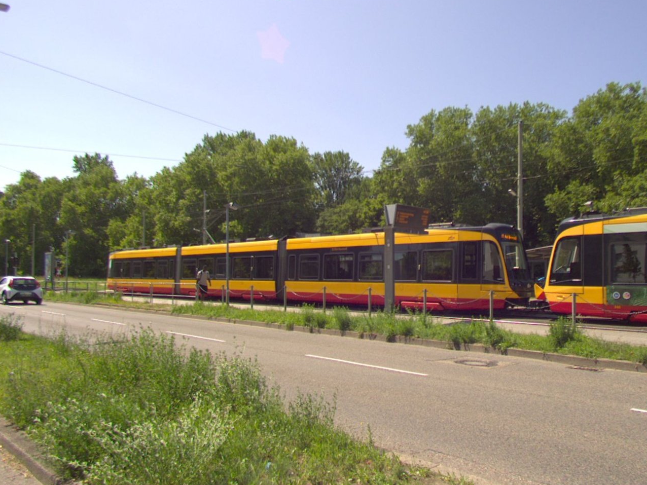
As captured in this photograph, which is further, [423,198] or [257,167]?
[257,167]

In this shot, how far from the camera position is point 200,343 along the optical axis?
12072 mm

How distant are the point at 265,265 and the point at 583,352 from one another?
78.9 feet

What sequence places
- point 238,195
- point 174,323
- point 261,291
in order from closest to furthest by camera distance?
point 174,323 < point 261,291 < point 238,195

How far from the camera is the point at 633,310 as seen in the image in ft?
45.6

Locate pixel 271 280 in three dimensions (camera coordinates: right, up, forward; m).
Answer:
(-2.70, -1.96, 27.15)

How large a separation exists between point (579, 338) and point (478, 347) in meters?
2.05

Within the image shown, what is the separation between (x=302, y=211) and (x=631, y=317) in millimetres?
67758

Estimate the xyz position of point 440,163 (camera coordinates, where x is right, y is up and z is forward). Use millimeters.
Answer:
(14078, 9150, 59601)

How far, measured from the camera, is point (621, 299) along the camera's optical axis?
1412cm

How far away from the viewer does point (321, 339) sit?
43.7 feet

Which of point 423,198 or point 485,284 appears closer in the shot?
point 485,284

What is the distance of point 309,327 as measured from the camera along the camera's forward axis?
14852mm

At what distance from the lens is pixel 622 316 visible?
14.1 metres

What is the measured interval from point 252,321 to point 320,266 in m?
11.0

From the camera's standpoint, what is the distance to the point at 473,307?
18.1m

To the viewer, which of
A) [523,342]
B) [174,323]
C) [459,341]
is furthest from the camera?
[174,323]

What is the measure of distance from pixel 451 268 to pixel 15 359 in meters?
16.7

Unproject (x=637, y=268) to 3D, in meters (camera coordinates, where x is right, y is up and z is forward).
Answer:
(9.22, -0.72, 13.95)

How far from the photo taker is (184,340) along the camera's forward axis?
12932mm

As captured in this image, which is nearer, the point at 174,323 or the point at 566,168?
the point at 174,323

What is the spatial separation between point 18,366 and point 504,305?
14.5 metres

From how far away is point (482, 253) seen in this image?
1798 cm
